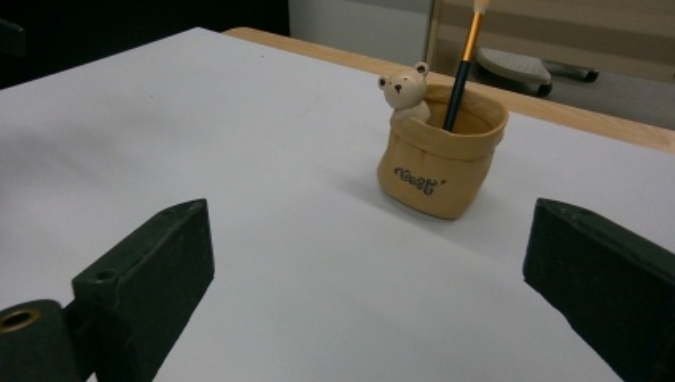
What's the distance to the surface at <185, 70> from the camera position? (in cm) 48.9 cm.
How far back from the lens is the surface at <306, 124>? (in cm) 37.2 cm.
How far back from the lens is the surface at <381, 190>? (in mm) 291 mm.
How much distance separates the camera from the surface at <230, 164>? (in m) 0.321 m.
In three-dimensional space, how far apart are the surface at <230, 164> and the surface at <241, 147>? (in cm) 2.8 cm.
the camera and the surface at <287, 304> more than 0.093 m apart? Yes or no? Yes.
